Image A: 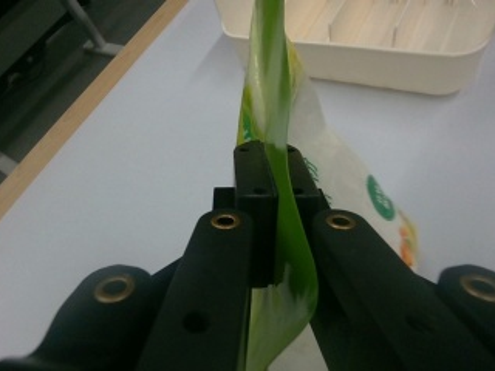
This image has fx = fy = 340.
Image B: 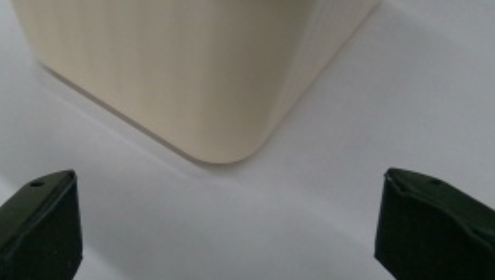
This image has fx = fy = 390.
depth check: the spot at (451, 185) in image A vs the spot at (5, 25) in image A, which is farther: The spot at (5, 25) in image A.
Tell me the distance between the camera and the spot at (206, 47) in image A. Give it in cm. 41.4 cm.
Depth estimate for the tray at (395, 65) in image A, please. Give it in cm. 26.5 cm.
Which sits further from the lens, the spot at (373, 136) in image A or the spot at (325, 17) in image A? The spot at (325, 17) in image A.
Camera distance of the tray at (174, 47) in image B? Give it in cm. 12.0 cm.
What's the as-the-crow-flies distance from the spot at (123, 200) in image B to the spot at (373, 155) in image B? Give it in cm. 12.0 cm.
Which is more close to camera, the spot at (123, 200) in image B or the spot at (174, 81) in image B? The spot at (174, 81) in image B.
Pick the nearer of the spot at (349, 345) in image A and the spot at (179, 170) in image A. The spot at (349, 345) in image A.
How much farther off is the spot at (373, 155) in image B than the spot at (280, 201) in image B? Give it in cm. 2.8 cm.
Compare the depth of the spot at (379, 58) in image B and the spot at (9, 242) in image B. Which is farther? The spot at (379, 58) in image B.
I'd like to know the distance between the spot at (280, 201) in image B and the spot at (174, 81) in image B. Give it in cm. 7.1 cm.
